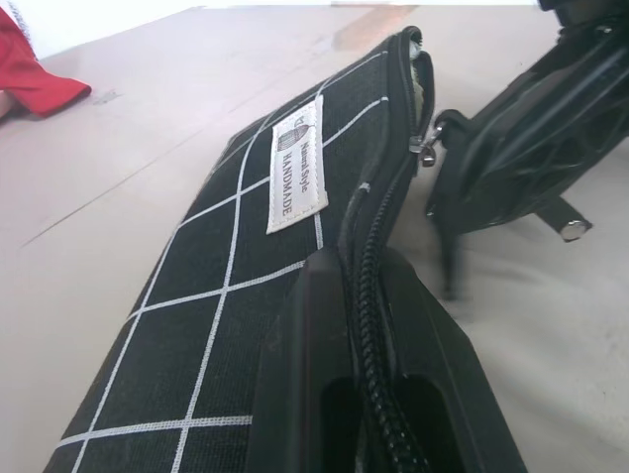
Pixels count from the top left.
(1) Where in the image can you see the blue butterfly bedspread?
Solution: not in this picture
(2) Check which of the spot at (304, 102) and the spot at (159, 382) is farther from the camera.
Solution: spot at (304, 102)
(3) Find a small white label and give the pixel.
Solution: (296, 165)
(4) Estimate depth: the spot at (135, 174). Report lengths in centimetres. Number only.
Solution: 28.5
